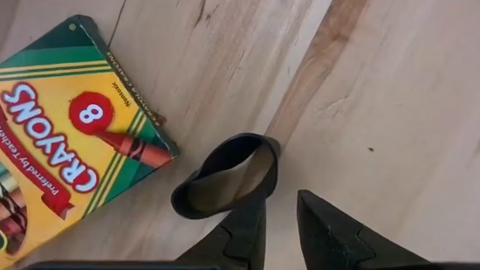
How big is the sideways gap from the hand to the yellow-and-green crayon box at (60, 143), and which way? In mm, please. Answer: Left: 91 mm.
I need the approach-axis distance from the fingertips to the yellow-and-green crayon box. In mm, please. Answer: 15 mm.
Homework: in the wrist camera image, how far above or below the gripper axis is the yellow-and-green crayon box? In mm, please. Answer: Up: 19 mm.
